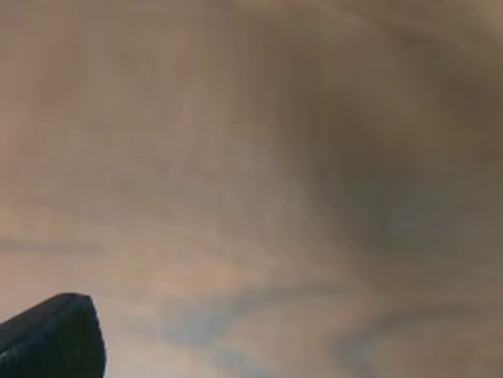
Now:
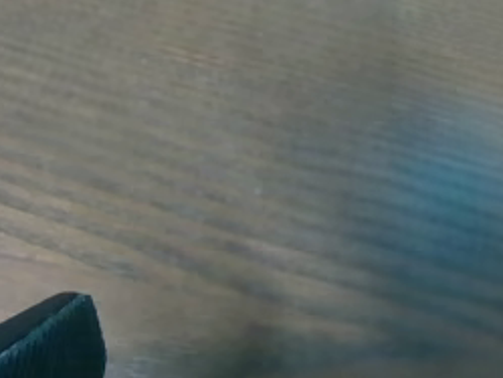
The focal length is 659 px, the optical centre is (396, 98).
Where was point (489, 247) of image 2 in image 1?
[363, 235]
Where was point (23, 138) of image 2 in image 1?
[121, 191]
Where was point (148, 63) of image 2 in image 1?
[179, 141]
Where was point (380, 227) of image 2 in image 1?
[306, 227]
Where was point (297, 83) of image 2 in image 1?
[261, 147]
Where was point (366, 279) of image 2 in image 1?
[299, 255]
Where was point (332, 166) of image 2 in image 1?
[281, 195]
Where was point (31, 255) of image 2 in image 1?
[136, 252]
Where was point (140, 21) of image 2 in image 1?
[171, 114]
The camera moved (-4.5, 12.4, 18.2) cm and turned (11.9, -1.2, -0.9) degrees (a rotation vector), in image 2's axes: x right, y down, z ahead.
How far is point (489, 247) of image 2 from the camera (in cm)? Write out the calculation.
Match in image 1: (363, 235)
Lens distortion: small
Corrected for the turn = (363, 235) rotated by (-11.9, 1.2, 0.9) degrees = (372, 386)
Parallax in y = 386 - 247 = 139 px
Pixels from centre = 386 - 98 = 288 px
Depth = (focal length * move down - pixels from centre * move ahead) / parallax = (659 * 12.4 - 288 * 18.2) / 139 = (8171.6 - 5241.6) / 139 = 2930 / 139 = 21.1 cm
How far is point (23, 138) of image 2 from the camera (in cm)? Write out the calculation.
Match in image 1: (121, 191)
Lens distortion: small
Corrected for the turn = (121, 191) rotated by (-11.9, 1.2, 0.9) degrees = (121, 331)
Parallax in y = 331 - 138 = 193 px
Pixels from centre = 331 - 98 = 233 px
Depth = (focal length * move down - pixels from centre * move ahead) / parallax = (659 * 12.4 - 233 * 18.2) / 193 = (8171.6 - 4240.6) / 193 = 3931 / 193 = 20.4 cm
